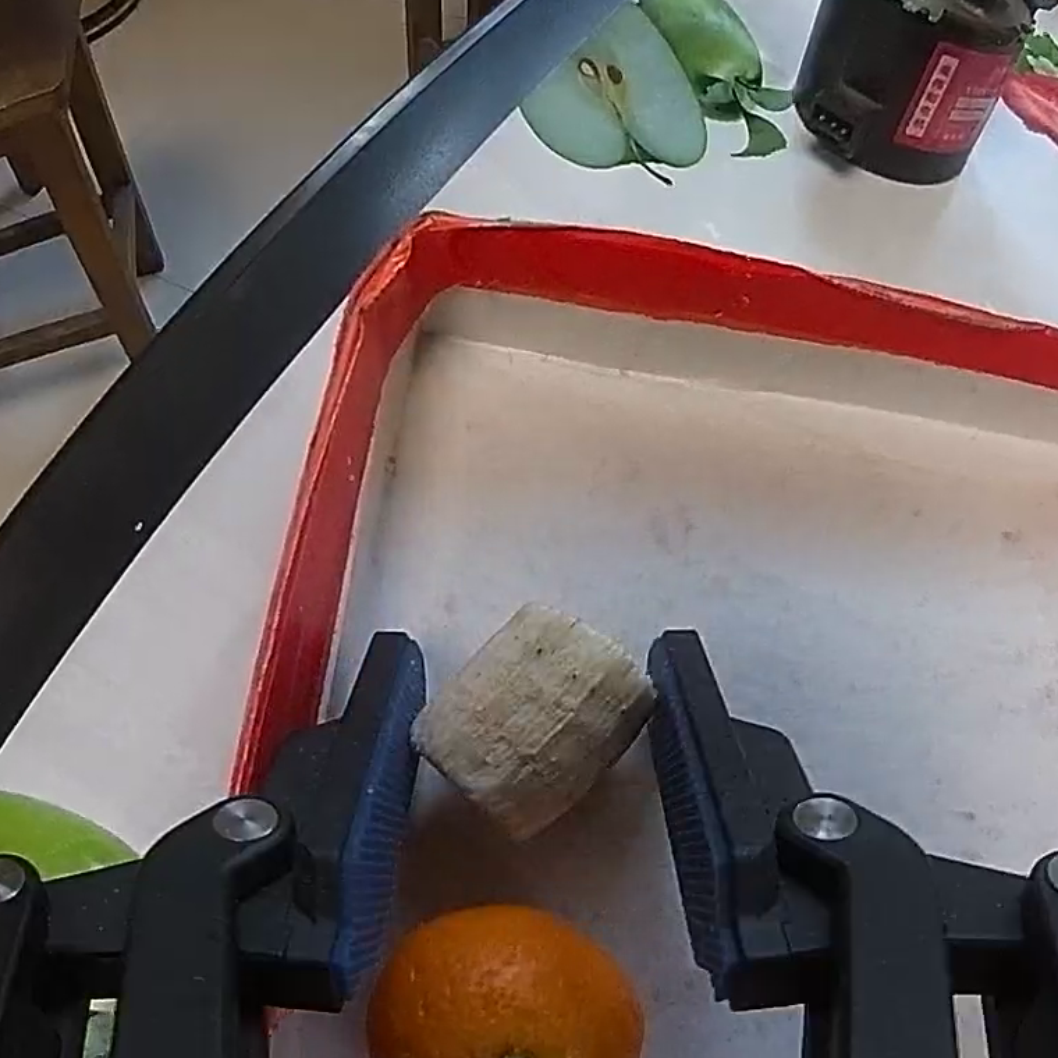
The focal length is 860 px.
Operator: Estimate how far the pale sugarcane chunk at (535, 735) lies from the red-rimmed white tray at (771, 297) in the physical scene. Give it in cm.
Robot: about 8.5 cm
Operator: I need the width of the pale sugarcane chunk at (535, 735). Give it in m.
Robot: about 0.029 m
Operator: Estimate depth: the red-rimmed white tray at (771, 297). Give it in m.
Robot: about 0.144 m
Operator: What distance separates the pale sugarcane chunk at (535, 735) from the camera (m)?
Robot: about 0.103 m
